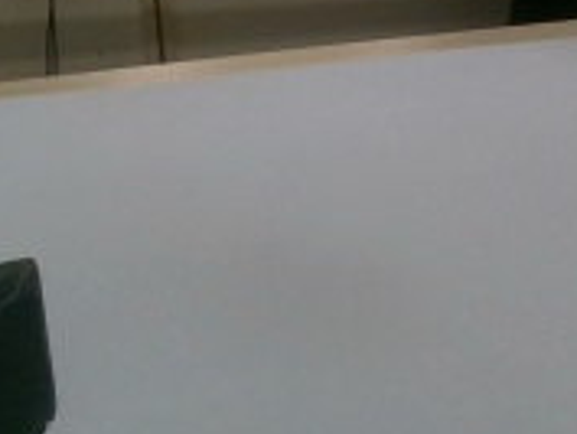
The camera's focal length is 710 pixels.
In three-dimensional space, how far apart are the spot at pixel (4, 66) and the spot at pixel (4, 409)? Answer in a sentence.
A straight line from the spot at pixel (4, 66) to the spot at pixel (4, 409) would be 1498 mm long.

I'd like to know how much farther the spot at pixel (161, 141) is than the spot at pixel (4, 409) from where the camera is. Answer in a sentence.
In this image, the spot at pixel (161, 141) is behind the spot at pixel (4, 409) by roughly 298 mm.

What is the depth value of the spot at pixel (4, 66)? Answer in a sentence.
Measured from the camera, the spot at pixel (4, 66) is 1446 mm away.

